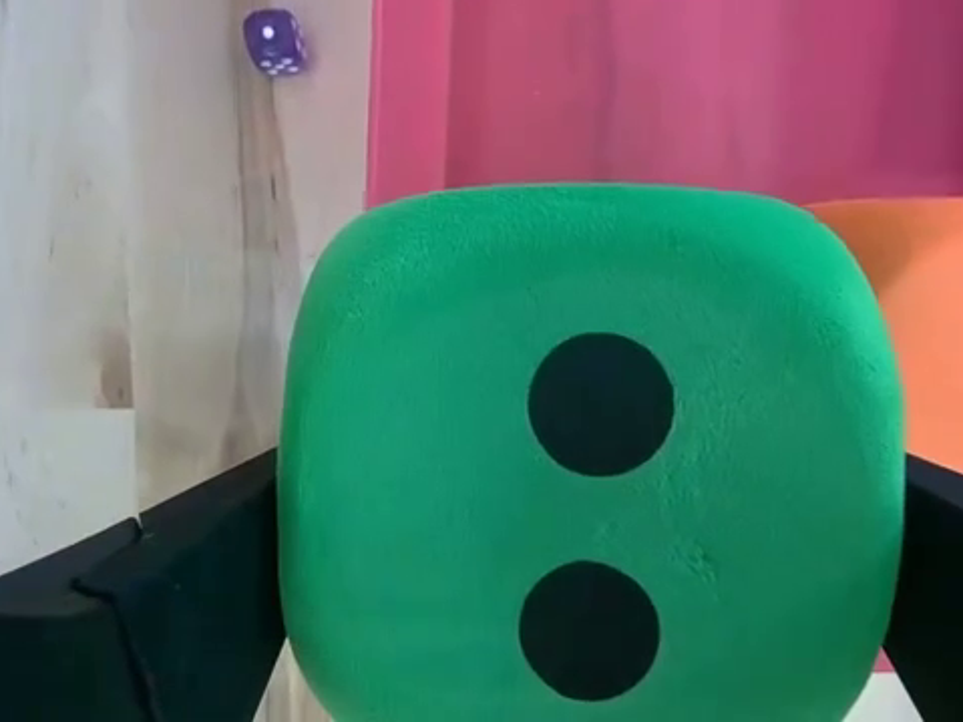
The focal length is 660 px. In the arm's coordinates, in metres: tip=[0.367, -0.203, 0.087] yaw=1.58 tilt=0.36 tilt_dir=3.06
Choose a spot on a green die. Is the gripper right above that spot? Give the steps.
Green die: at (594, 443)
Where the gripper would land: (586, 469)
Gap right in the image ≈ -0.004 m
Gap up in the image ≈ 0.009 m
Image right, in the arm's axes = (cos(yaw), sin(yaw)) = (cos(1.58), sin(1.58)) = (-0.009, 1.000)
Image up, in the arm's axes = (-sin(yaw), cos(yaw)) = (-1.000, -0.009)
Move = gap right × image right + gap up × image up = -0.004 × (-0.009, 1.000) + 0.009 × (-1.000, -0.009) = (-0.009, -0.004) m
New position = tip + move = (0.367, -0.203) + (-0.009, -0.004) = (0.358, -0.207) m
Length of the move = √((-0.009)² + (-0.004)²) = 0.010 m
Lined up (within 0.02 m)? 0.010 < 0.02, so yes
